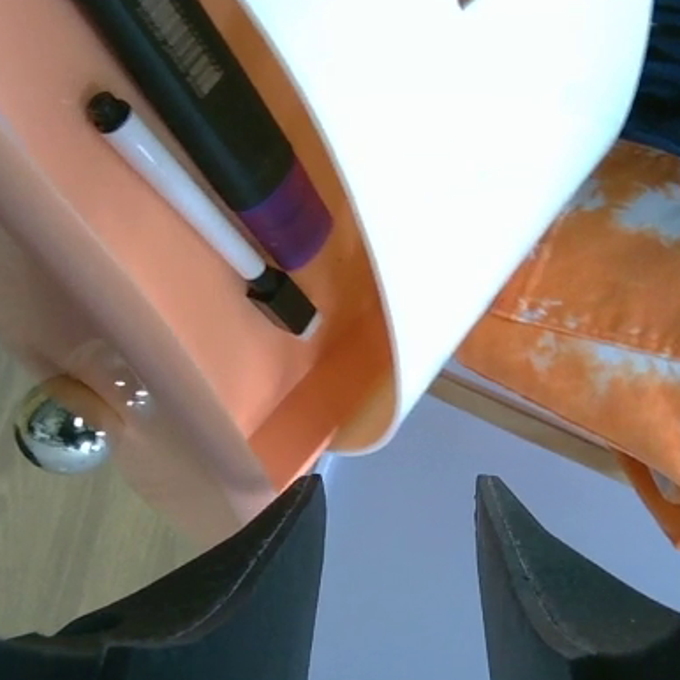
The drawer at (446, 122) lies ahead of the gripper tips, along the gripper axis, by 7.5 centimetres.
The left-right offset of the drawer at (446, 122) with respect to the end effector is 1.2 centimetres right.
